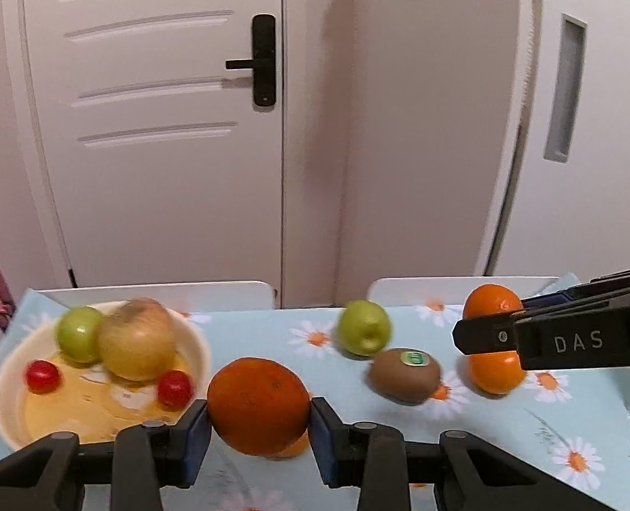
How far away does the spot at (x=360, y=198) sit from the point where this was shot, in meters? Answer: The depth of the spot at (x=360, y=198) is 1.137m.
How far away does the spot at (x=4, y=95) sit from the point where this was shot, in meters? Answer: The depth of the spot at (x=4, y=95) is 0.910m.
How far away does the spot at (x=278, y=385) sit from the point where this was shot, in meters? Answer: The depth of the spot at (x=278, y=385) is 0.133m.
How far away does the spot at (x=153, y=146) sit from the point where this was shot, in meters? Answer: The depth of the spot at (x=153, y=146) is 1.160m.
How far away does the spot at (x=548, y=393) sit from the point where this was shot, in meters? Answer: The depth of the spot at (x=548, y=393) is 0.362m.
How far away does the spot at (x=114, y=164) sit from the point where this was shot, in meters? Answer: The depth of the spot at (x=114, y=164) is 1.160m.
